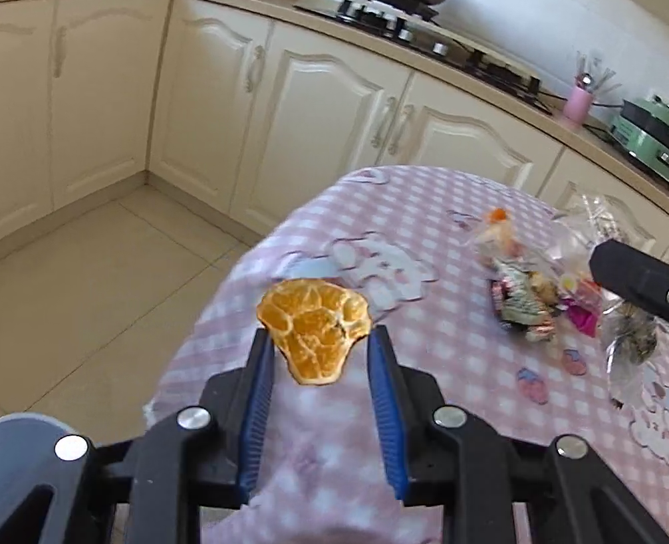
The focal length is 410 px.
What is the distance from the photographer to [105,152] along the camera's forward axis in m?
1.165

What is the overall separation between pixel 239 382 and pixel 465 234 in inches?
13.23

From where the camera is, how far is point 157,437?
73 millimetres

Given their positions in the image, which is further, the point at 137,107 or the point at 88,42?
the point at 137,107

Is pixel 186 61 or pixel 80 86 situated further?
pixel 186 61

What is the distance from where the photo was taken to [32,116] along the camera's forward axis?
81.8cm

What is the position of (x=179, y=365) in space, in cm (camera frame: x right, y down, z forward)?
(-15.4, 9.6, 38.5)

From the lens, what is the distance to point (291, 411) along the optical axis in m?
0.209

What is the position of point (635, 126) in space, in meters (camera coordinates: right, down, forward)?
(0.864, -0.390, 0.878)

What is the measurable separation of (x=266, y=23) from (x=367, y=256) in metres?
0.959

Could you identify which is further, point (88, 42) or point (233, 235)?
point (233, 235)

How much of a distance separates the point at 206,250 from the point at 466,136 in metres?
0.886

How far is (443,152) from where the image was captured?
3.164ft

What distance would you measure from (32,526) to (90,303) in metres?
1.132

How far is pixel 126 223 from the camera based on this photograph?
1.279 m

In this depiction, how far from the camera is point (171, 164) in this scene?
4.446ft

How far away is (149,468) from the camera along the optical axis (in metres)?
0.065

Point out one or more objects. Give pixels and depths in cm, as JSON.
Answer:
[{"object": "orange peel", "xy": [314, 327], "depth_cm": 12.6}, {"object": "pink checked table", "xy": [449, 358], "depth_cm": 25.1}, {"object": "round grey bin", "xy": [8, 457], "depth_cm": 48.2}]
